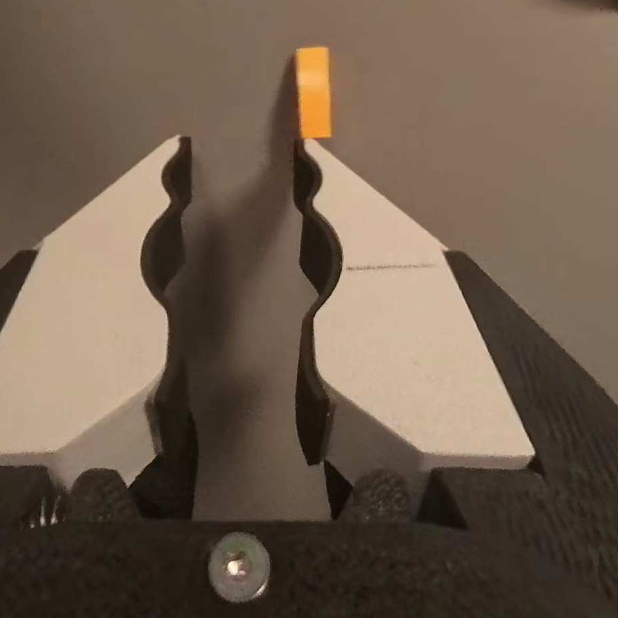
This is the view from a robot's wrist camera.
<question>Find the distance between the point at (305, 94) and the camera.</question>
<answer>That's 13.6 centimeters.</answer>
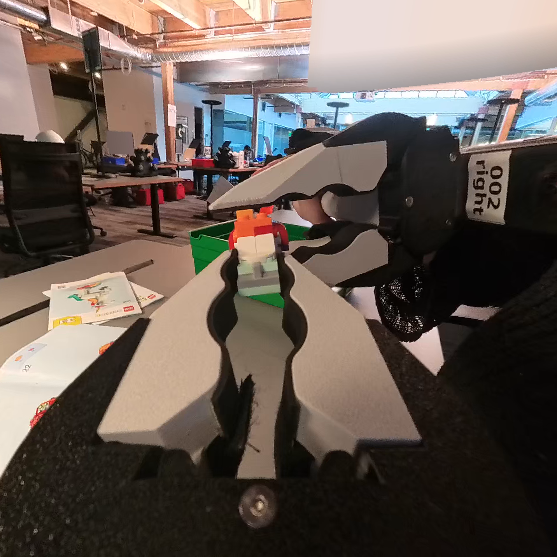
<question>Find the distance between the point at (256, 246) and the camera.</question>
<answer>That's 13.2 centimeters.</answer>
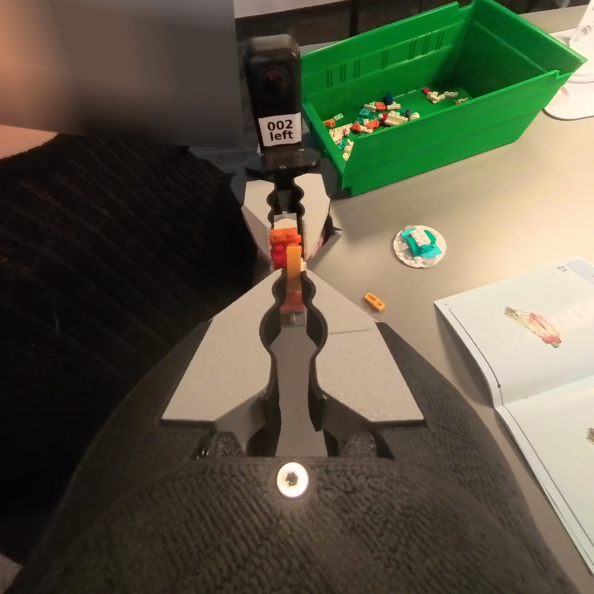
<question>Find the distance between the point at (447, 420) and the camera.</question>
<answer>That's 6.5 centimeters.</answer>
